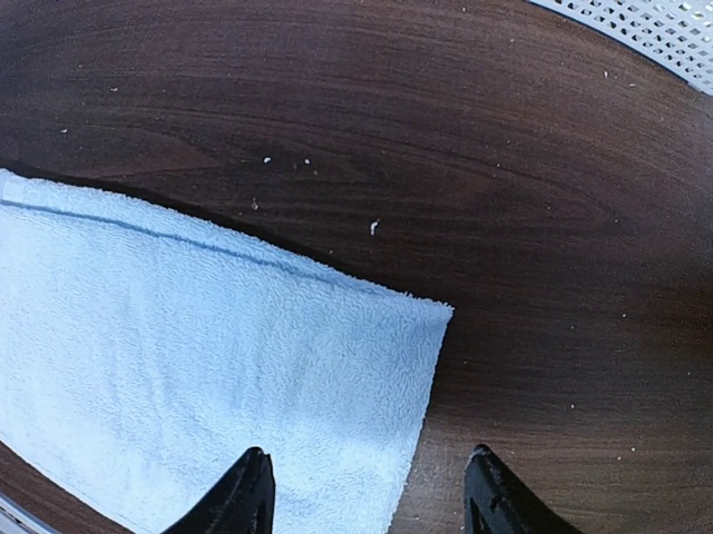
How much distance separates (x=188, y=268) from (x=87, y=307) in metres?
0.070

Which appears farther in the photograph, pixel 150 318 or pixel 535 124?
pixel 535 124

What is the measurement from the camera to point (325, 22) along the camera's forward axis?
202 millimetres

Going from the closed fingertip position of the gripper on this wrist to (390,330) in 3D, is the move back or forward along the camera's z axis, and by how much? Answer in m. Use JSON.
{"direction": "forward", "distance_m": 0.078}

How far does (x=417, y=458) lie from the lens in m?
0.171

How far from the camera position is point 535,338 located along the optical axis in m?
0.178

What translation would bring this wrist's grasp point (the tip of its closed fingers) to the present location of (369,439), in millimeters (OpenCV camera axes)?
(2, 28, 72)

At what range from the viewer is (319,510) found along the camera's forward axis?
161 mm

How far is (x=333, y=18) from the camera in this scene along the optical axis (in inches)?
7.96

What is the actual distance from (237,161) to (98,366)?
0.448 feet

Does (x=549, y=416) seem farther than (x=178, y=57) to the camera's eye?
No

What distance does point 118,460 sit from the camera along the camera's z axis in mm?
158

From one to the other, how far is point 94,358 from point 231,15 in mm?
230

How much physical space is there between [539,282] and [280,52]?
19.7cm

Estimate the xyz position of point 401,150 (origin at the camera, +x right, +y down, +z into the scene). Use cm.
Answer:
(2.1, -5.9, 19.1)

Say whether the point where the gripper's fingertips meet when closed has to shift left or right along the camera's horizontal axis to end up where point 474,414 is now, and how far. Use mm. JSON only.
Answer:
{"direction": "right", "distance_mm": 54}

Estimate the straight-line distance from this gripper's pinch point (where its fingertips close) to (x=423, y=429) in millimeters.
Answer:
90

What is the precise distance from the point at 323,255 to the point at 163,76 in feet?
0.528

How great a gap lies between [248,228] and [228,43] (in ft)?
0.412

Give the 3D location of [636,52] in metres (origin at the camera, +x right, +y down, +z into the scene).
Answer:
(0.204, -0.158, 0.198)

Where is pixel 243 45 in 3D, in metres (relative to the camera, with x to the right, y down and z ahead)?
(-0.074, -0.137, 0.201)

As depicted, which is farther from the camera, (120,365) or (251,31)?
(251,31)

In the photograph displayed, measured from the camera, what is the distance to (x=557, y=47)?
0.654ft

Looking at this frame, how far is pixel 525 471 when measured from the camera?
0.555 feet

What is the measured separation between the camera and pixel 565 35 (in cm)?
20.1
